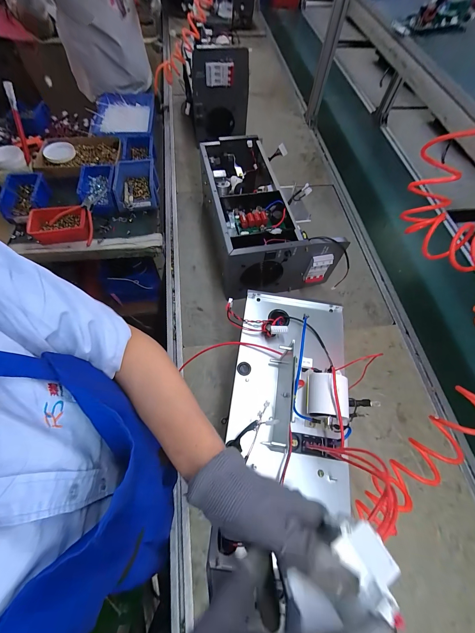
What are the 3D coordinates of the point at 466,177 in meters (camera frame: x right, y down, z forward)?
(0.826, -0.502, 0.927)

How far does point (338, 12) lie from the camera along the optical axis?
77.5 cm

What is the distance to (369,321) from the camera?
0.739m

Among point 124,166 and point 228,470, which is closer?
point 228,470

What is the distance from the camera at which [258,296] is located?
527mm

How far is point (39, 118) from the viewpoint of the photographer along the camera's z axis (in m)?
1.015

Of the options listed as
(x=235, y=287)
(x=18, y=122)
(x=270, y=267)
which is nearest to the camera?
(x=270, y=267)

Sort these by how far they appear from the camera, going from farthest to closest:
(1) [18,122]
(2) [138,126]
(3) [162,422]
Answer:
(2) [138,126], (1) [18,122], (3) [162,422]

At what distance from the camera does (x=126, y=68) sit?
1.147 metres

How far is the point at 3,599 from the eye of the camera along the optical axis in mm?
163

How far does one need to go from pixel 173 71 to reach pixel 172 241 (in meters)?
0.796

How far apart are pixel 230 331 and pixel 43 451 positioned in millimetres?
497

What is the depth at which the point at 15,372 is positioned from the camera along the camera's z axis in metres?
0.186

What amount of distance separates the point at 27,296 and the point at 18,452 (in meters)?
0.118

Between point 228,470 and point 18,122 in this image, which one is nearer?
point 228,470

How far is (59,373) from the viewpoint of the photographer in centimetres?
21.6

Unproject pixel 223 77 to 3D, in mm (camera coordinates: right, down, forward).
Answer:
(-47, -784, 843)

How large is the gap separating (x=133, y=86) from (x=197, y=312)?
1218 millimetres

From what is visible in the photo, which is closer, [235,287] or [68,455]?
[68,455]

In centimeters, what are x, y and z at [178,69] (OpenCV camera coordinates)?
(-23.7, -98.6, 102.4)

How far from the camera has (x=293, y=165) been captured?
1008 millimetres

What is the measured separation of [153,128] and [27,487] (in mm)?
1273

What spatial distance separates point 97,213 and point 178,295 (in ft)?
1.294
